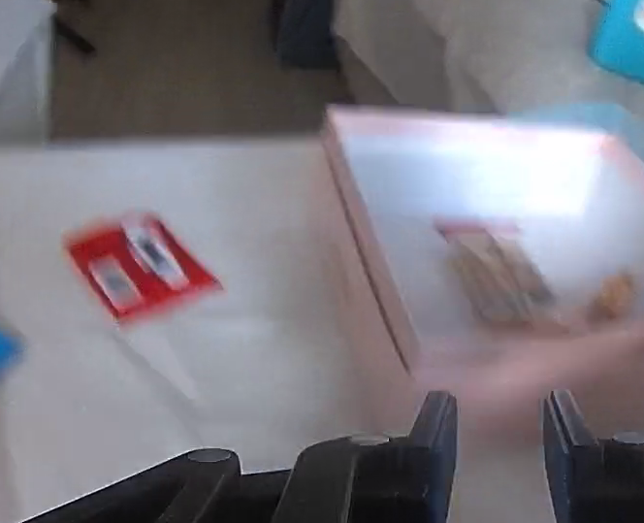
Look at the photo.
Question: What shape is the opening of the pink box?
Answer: Roughly rectangular

Question: Tell me by how much point (x=104, y=63) is farther from the camera than point (x=117, y=230). Answer in m.
Answer: About 1.522 m

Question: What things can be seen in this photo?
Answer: A red packet, an open box with a few items inside, a pale tabletop, black gripper fingers and some blue objects at the edges are in view.

Question: Does the gap between the lens and the red packet at (x=137, y=265) exceed 0.7 m?
Answer: Nope

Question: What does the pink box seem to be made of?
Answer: It seems to be made of cardboard.

